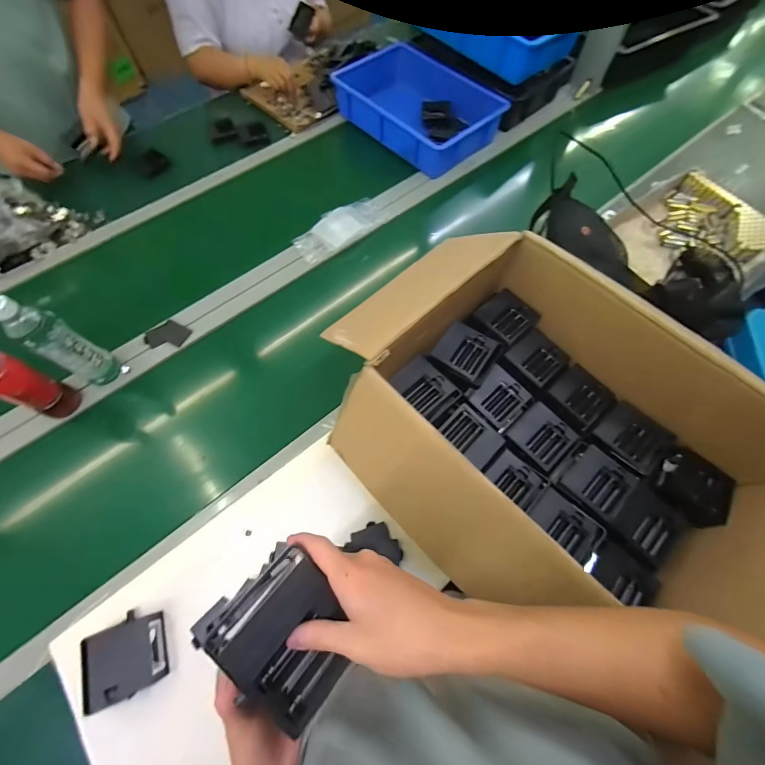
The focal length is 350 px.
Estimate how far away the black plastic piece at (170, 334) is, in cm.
71.9
